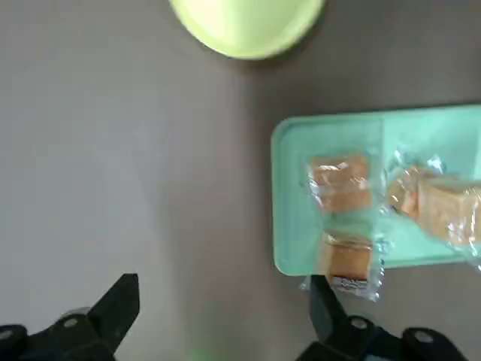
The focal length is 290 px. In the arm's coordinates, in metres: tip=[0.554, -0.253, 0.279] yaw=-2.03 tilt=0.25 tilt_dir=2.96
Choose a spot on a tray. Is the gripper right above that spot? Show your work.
Tray: pixel (446, 131)
Spot straight below the gripper: (225, 150)
Error right in the picture ≈ 0.322 m
Error up in the picture ≈ 0.024 m
Picture right, in the arm's axes = (cos(yaw), sin(yaw)) = (cos(-2.03), sin(-2.03)) = (-0.443, -0.896)
Picture up, in the arm's axes = (-sin(yaw), cos(yaw)) = (0.896, -0.443)
Move = error right * picture right + error up * picture up = 0.322 * (-0.443, -0.896) + 0.024 * (0.896, -0.443) = (-0.121, -0.299) m
Goal = tip + move = (0.554, -0.253) + (-0.121, -0.299) = (0.433, -0.552) m
Distance to move = sqrt((-0.121)^2 + (-0.299)^2) = 0.323 m
Lined up (within 0.02 m)? 0.323 >= 0.02, so no
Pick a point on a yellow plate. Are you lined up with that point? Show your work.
Yellow plate: pixel (243, 29)
Spot straight below the gripper: (225, 150)
Error right in the picture ≈ 0.025 m
Error up in the picture ≈ 0.154 m
Picture right, in the arm's axes = (cos(yaw), sin(yaw)) = (cos(-2.03), sin(-2.03)) = (-0.443, -0.896)
Picture up, in the arm's axes = (-sin(yaw), cos(yaw)) = (0.896, -0.443)
Move = error right * picture right + error up * picture up = 0.025 * (-0.443, -0.896) + 0.154 * (0.896, -0.443) = (0.127, -0.091) m
Goal = tip + move = (0.554, -0.253) + (0.127, -0.091) = (0.681, -0.344) m
Distance to move = sqrt(0.127^2 + (-0.091)^2) = 0.156 m
Lined up (within 0.02 m)? 0.156 >= 0.02, so no
